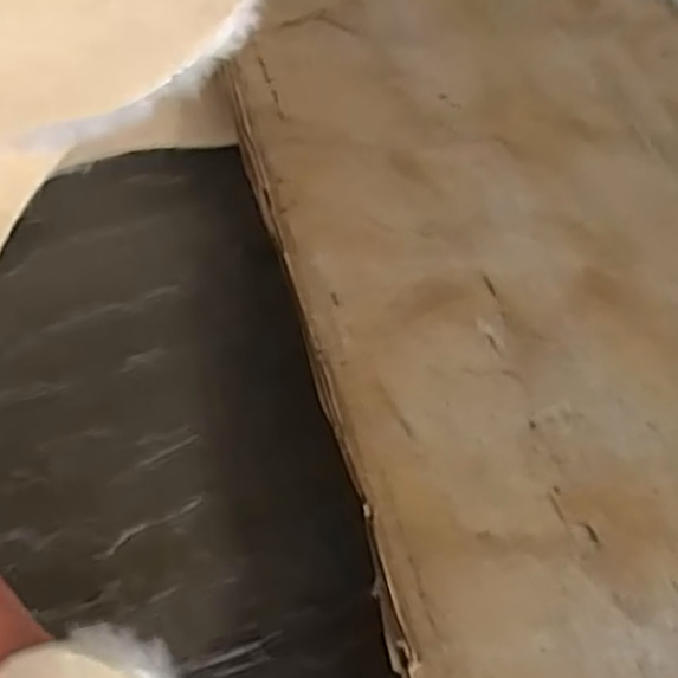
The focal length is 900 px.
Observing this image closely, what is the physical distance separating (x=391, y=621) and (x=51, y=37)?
10.98 inches

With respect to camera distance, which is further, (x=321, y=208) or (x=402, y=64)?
(x=402, y=64)

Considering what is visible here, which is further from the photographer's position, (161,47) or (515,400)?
(161,47)

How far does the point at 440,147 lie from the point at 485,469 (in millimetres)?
167

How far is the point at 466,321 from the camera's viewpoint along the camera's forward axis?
36.5cm

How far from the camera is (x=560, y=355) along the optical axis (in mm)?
364

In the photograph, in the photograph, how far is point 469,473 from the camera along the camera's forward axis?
32.4cm

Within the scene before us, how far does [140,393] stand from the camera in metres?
0.403

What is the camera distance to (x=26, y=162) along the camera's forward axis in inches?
15.63

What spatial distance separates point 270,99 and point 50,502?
0.211m

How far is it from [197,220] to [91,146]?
0.214ft

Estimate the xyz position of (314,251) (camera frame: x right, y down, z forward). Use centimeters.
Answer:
(-1.1, -3.6, 37.0)

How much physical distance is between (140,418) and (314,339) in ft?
0.326

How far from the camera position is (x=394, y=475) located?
317mm

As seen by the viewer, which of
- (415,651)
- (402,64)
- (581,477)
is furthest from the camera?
(402,64)

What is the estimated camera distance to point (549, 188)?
0.422 metres

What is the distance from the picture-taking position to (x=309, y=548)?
1.233 feet

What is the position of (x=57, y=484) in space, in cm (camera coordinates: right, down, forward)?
(-11.9, 6.2, 37.0)

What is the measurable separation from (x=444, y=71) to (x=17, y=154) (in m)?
0.218

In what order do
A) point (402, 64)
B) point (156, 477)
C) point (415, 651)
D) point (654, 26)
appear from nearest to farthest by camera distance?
point (415, 651)
point (156, 477)
point (402, 64)
point (654, 26)

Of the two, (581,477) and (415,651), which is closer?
(415,651)

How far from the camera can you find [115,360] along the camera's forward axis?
407 mm

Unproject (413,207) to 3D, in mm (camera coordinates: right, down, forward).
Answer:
(31, -57, 396)
